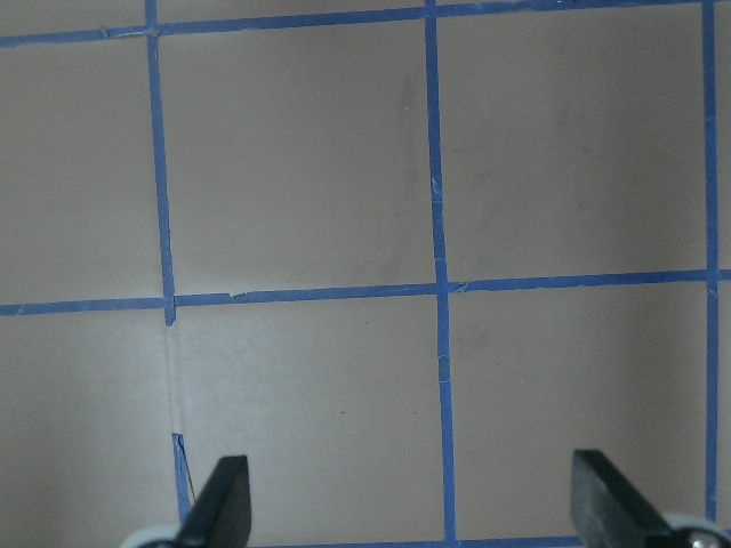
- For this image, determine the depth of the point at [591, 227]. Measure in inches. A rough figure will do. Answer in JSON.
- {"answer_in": 18}
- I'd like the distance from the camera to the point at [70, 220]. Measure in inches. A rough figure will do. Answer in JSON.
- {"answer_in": 19}
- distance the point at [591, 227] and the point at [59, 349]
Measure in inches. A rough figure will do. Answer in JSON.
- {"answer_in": 19}
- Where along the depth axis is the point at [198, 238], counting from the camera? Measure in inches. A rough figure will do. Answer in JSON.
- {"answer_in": 19}
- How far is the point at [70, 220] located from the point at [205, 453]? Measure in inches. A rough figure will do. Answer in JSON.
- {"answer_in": 10}
